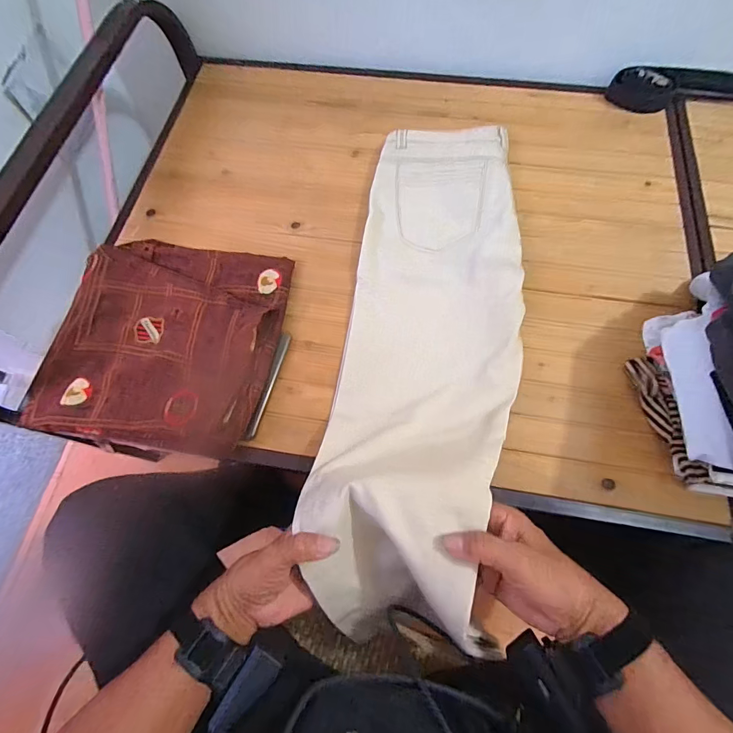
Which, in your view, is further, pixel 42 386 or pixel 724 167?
pixel 724 167

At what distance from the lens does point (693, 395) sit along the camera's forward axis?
0.473 metres

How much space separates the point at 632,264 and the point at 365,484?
0.546m

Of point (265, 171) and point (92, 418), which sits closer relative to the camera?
point (92, 418)

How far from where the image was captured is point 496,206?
61.6 cm

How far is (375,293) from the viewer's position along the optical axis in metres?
0.594

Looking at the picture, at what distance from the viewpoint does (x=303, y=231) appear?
0.661 m

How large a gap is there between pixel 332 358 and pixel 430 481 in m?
0.257

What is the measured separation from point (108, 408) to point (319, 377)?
0.283m

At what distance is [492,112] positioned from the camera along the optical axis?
0.755 m

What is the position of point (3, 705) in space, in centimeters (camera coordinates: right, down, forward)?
(-67.9, 63.5, 74.3)

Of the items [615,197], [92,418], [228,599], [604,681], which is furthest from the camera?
[615,197]

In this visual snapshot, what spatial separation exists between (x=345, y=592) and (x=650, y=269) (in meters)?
0.623

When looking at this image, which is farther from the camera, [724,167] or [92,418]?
[724,167]

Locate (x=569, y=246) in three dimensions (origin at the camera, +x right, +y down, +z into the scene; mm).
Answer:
(321, -190, 628)

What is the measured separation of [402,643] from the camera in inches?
19.84

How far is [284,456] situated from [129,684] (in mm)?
267

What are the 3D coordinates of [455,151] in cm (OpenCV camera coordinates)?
(15.2, -36.9, 68.2)

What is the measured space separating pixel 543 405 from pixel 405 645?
13.96 inches

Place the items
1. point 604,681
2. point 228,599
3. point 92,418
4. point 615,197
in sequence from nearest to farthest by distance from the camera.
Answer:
point 604,681
point 228,599
point 92,418
point 615,197

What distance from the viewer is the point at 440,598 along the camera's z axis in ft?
1.105

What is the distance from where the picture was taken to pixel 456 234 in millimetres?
619

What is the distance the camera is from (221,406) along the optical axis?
0.512m
